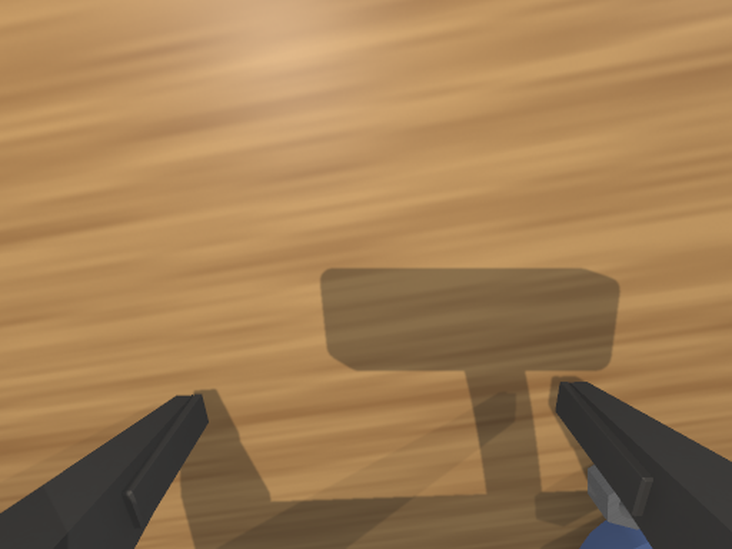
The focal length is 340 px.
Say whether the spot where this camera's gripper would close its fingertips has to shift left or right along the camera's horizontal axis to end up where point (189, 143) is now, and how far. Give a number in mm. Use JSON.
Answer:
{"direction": "left", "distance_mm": 47}

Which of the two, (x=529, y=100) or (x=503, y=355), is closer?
(x=529, y=100)

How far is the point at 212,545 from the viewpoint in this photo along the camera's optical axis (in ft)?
0.40

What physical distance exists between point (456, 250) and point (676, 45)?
6.8 cm

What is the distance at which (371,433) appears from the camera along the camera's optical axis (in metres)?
0.11

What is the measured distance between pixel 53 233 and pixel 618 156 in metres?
0.15

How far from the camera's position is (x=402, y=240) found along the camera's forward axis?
0.297 feet

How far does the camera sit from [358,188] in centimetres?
8.6

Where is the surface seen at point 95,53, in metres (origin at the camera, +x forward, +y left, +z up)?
(0.077, 0.062, 0.051)

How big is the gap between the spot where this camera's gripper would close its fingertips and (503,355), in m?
0.04

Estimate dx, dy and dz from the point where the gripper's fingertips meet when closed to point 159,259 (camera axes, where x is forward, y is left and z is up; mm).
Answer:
(-6, 60, 41)

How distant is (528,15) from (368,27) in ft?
0.12

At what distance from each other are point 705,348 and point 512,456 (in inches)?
2.62

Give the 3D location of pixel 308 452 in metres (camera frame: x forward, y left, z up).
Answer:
(0.111, 0.019, -0.059)

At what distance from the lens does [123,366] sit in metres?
0.10

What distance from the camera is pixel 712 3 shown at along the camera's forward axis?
0.07 m

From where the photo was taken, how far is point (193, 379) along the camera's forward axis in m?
0.10

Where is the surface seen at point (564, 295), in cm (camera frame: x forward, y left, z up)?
(9.5, -5.6, -0.6)

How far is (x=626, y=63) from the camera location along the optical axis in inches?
3.10

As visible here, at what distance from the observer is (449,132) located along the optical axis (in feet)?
0.27

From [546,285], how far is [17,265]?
146mm
